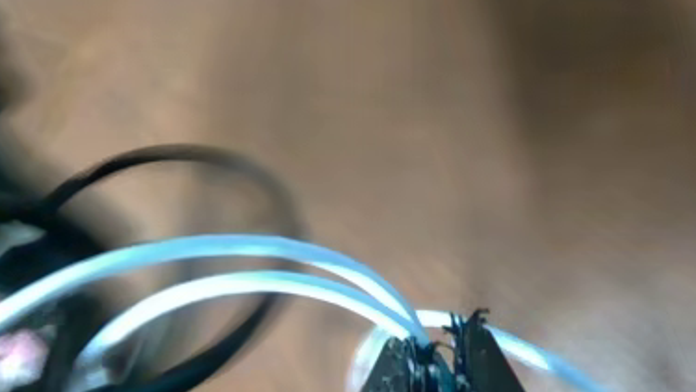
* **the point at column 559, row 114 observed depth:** 249 millimeters
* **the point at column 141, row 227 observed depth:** 569 millimeters
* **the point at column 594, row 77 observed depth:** 240 millimeters
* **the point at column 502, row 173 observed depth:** 266 millimeters
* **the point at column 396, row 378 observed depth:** 84 millimeters
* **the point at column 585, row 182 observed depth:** 232 millimeters
